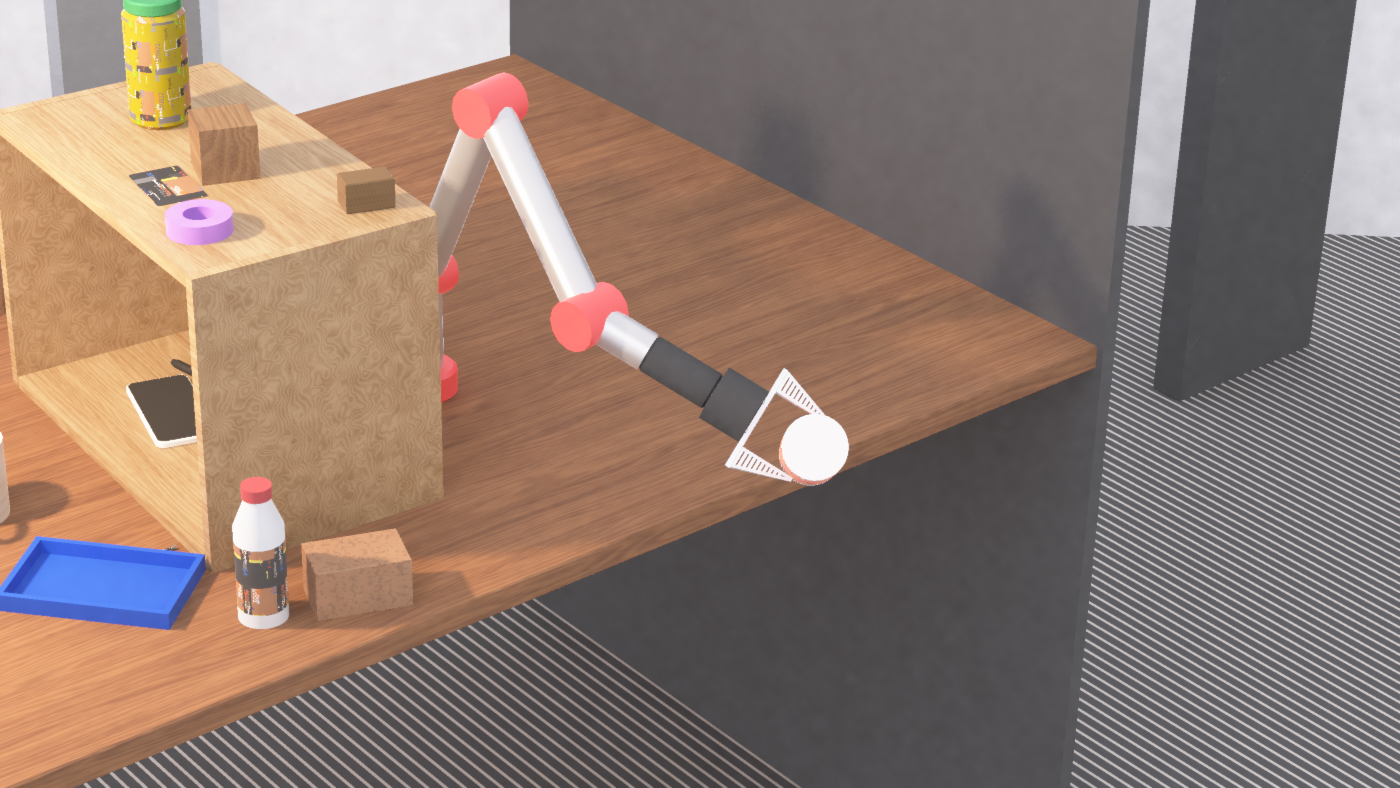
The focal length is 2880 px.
the box at pixel 357,574 depth (from camera) (meters)	2.83
range to the card at pixel 167,185 (meters)	2.94
the phone at pixel 166,409 range from camera (meters)	3.16
the spot at 249,328 depth estimate (meters)	2.81
camera-to-bottle at pixel 260,557 distance (meters)	2.78
lens-to-spot at 323,472 distance (meters)	2.94
viewer distance to the spot at 392,167 (meters)	3.80
nearer item, the spot at 175,324 vs the spot at 277,611	spot at 277,611
